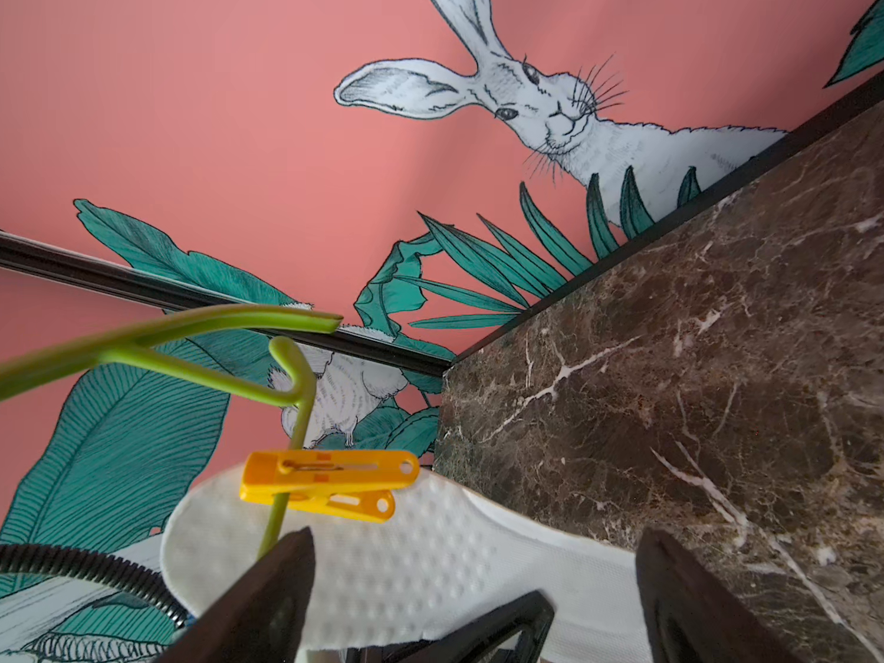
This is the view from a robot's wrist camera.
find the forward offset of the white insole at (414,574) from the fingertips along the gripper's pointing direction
3.7 centimeters
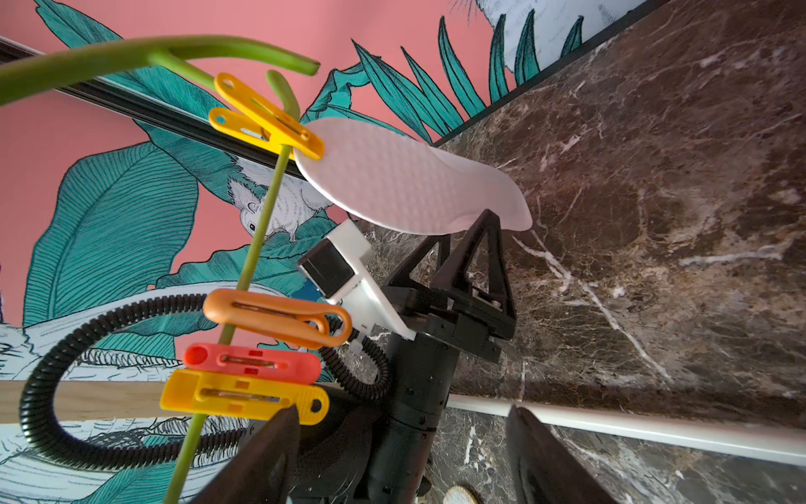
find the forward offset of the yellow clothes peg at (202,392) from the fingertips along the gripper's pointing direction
0.9 centimeters
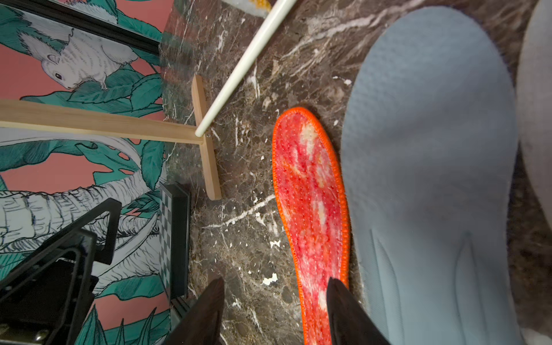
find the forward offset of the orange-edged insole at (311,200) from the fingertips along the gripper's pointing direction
8.4 centimeters
